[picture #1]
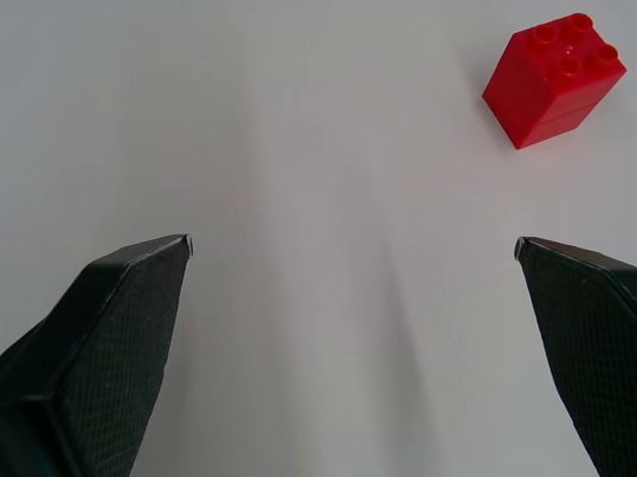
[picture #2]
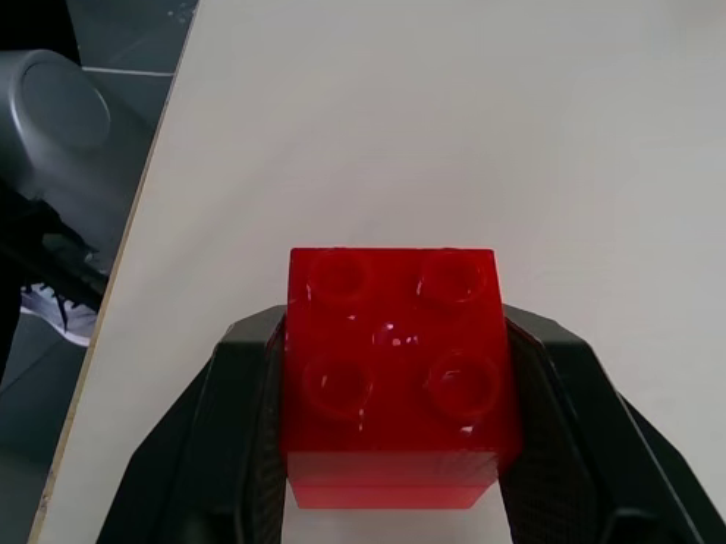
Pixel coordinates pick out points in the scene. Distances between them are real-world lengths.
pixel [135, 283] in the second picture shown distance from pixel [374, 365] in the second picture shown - 9 centimetres.
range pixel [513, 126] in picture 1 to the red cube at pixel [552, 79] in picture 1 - 3 centimetres.
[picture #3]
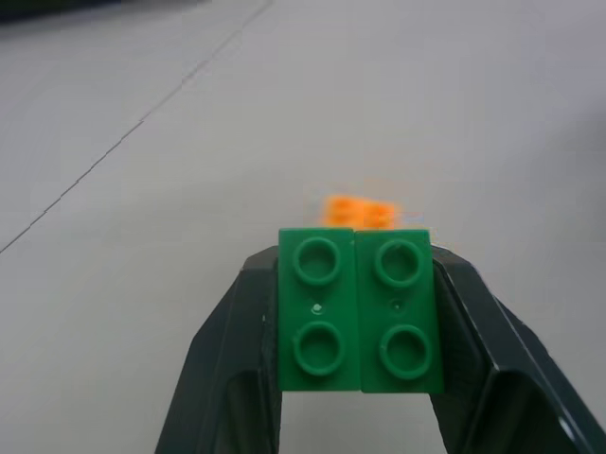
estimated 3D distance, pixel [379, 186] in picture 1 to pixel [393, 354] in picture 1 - 6 centimetres.
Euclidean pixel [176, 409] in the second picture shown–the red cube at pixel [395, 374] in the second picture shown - 3 centimetres.
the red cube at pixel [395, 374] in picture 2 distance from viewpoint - 8 centimetres.
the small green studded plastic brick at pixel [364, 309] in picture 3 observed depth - 7 centimetres.
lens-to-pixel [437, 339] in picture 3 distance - 7 centimetres.
